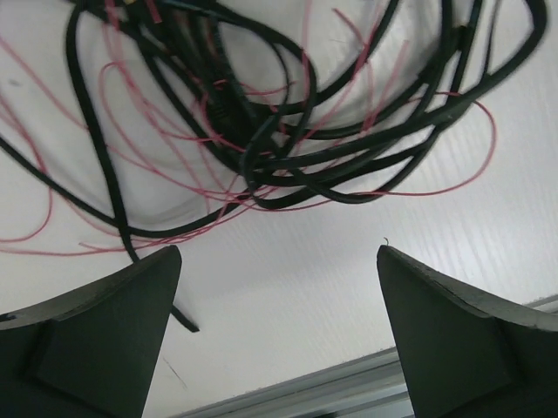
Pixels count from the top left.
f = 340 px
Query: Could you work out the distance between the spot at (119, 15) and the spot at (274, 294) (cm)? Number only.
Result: 18.5
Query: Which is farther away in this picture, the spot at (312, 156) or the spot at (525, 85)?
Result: spot at (525, 85)
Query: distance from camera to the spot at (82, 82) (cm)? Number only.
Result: 17.5
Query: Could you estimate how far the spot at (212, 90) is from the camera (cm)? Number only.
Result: 16.8
